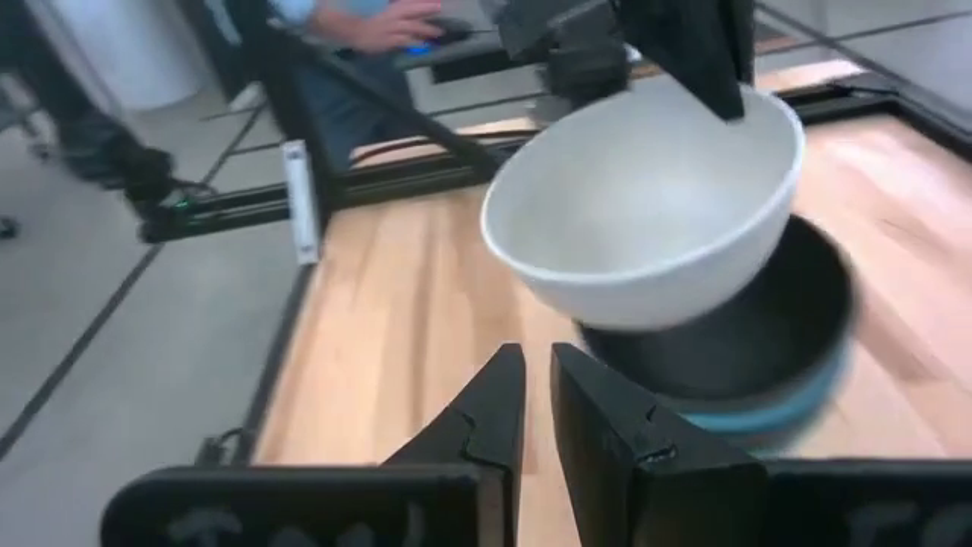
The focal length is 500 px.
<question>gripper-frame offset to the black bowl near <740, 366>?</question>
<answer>5.7 inches right; 4.1 inches down; 6.6 inches forward</answer>
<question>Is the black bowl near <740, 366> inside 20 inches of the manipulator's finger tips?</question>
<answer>Yes</answer>
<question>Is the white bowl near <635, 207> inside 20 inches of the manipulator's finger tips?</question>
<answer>Yes</answer>
